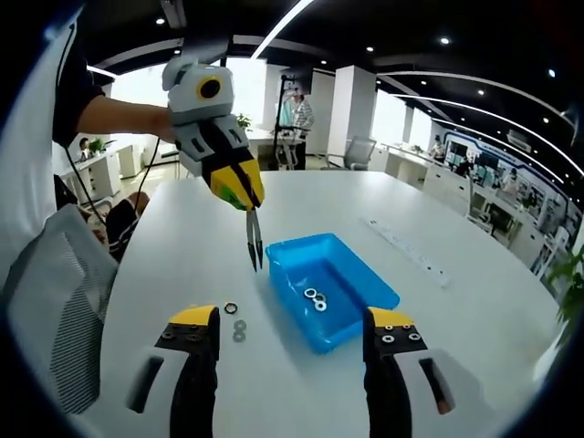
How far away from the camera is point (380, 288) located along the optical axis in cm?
22.8

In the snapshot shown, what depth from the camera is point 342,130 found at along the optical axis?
3845 millimetres

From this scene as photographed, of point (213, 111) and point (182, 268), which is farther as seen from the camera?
point (182, 268)

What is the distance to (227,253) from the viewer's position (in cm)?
33.0

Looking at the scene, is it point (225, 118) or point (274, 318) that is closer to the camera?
point (225, 118)

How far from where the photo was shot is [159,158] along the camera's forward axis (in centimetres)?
344.2

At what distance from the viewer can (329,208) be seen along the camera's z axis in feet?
1.75

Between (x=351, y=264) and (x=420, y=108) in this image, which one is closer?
(x=351, y=264)

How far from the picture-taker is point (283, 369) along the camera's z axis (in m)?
0.17

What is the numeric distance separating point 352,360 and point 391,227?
1.248ft

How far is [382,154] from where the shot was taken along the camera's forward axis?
272.9cm

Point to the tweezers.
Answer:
(254, 239)

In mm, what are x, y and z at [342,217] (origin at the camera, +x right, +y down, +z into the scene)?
(129, -15, 494)

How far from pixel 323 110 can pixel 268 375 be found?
16.062 ft

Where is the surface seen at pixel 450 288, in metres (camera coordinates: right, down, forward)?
(0.315, 0.131, 0.274)

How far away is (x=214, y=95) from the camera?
0.531 feet

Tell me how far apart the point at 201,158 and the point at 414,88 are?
18.854ft

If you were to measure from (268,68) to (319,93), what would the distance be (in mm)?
1350
